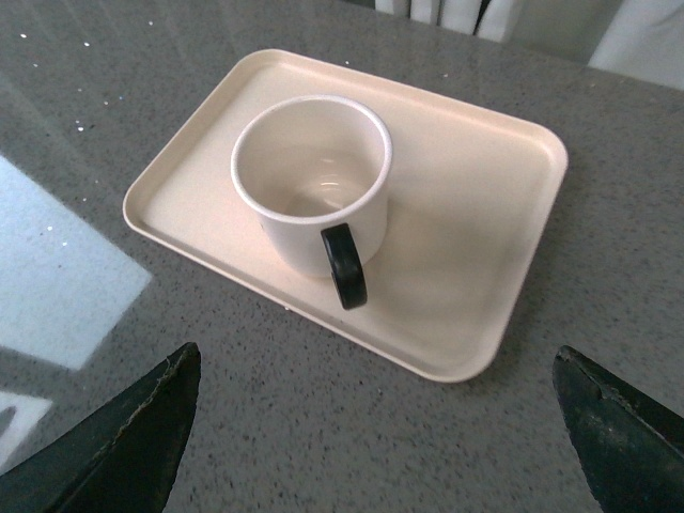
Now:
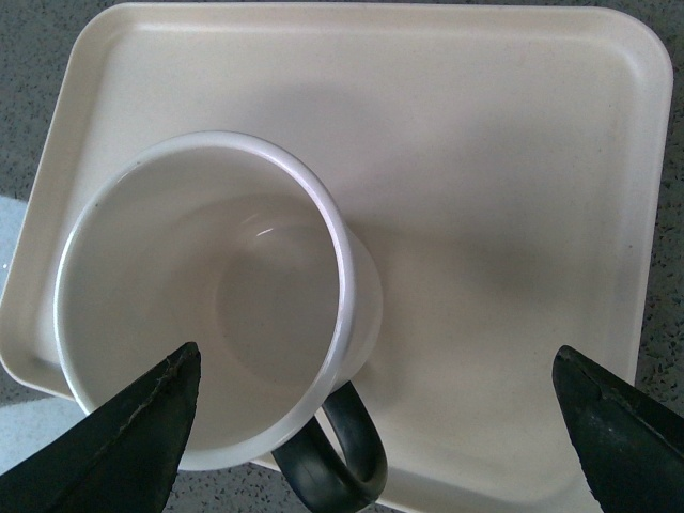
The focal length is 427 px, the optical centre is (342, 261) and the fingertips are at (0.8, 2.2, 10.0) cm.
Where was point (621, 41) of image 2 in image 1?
[547, 144]
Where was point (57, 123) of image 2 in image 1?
[214, 95]
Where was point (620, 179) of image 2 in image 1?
[532, 209]
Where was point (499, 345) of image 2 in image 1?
[445, 277]
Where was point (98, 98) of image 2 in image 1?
[241, 92]
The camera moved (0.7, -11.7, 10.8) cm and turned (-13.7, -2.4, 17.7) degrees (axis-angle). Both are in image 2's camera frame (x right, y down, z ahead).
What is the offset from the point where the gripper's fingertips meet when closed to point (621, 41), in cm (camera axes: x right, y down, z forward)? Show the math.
Same point in image 1: (547, 144)
Lens distortion: small
Without the rotation = (547, 144) rotated by (13.7, 2.4, -17.7) degrees = (527, -50)
Shift in x = 527 - 621 = -94 px
Pixels from centre = 527 - 342 = 185 px
Depth = (focal length * move right - pixels from centre * move ahead) / shift = (427 * 0.7 - 185 * 10.8) / (-94) = (298.9 - 1998) / (-94) = -1699.1 / (-94) = 18.1 cm
Right of the camera ≈ 12.0 cm
Down from the camera ≈ -9.5 cm
Offset = (right, down, depth) - fingertips = (12.0, -9.5, 18.1) - (0.8, 2.2, 10.0) = (11.2, -11.7, 8.1) cm
Is that point where the fingertips would close? no
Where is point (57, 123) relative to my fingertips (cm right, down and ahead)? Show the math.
Same point in image 1: (214, 95)
Lens distortion: small
Without the rotation = (214, 95) rotated by (13.7, 2.4, -17.7) degrees = (153, 21)
Shift in y = 21 - 123 = -102 px
Pixels from centre = 21 - 261 = -240 px
Depth = (focal length * move down - pixels from centre * move ahead) / shift = (427 * (-11.7) - (-240) * 10.8) / (-102) = (-4995.9 - (-2592)) / (-102) = -2403.9 / (-102) = 23.6 cm
Right of the camera ≈ -16.0 cm
Down from the camera ≈ -7.7 cm
Offset = (right, down, depth) - fingertips = (-16.0, -7.7, 23.6) - (0.8, 2.2, 10.0) = (-16.8, -9.9, 13.6) cm
Is that point where the fingertips would close? no
